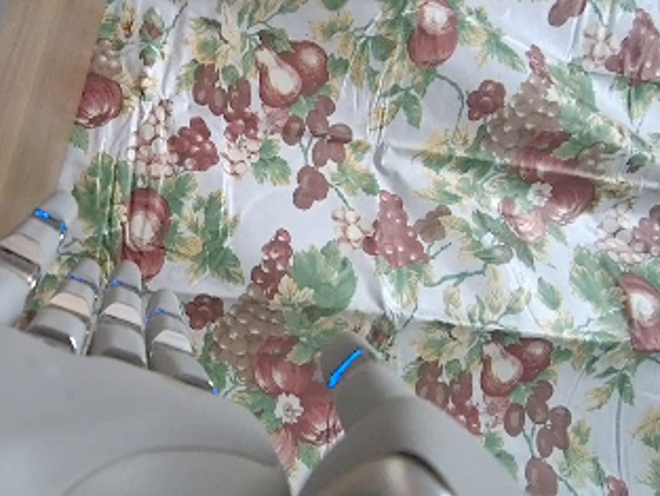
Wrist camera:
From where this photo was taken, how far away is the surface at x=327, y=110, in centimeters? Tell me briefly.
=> From where the picture was taken, the surface at x=327, y=110 is about 58.0 centimeters away.
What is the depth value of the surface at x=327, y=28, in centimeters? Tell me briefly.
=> The surface at x=327, y=28 appears at a camera distance of 56.3 centimeters.
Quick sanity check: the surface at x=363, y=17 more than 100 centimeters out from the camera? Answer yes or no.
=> No.
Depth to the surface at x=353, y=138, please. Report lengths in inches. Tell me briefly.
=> From where the picture was taken, the surface at x=353, y=138 is about 23.5 inches away.
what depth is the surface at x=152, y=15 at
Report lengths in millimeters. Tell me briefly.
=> The distance between the lens and the surface at x=152, y=15 is 498 millimeters.
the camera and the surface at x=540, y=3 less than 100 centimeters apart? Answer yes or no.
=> Yes.
